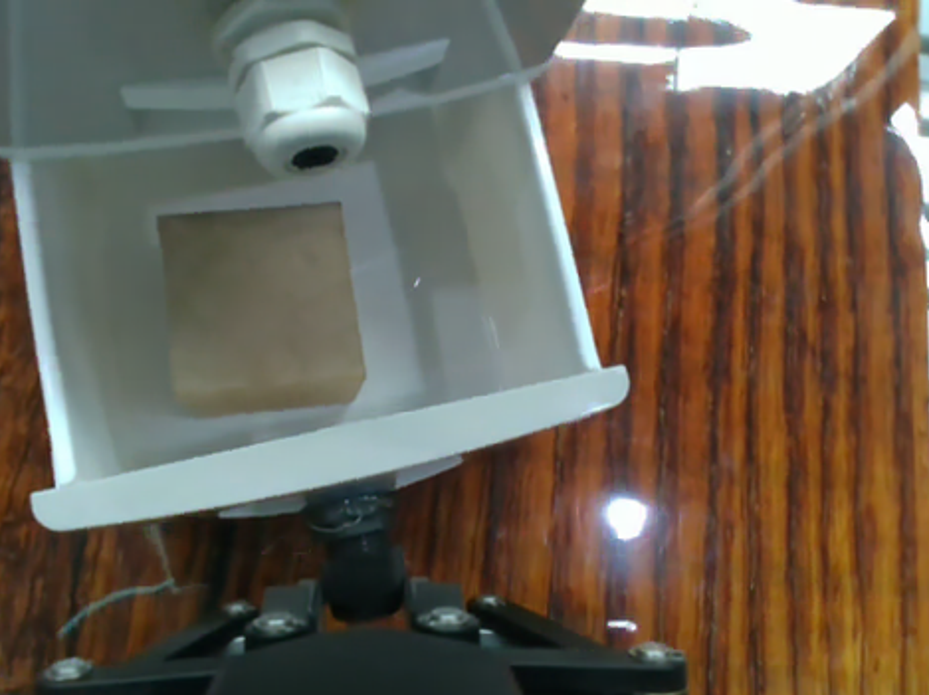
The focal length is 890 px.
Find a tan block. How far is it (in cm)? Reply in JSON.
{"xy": [260, 294], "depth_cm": 27.3}
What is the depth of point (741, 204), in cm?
38.1
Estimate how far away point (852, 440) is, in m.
0.368
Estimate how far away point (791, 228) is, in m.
0.382
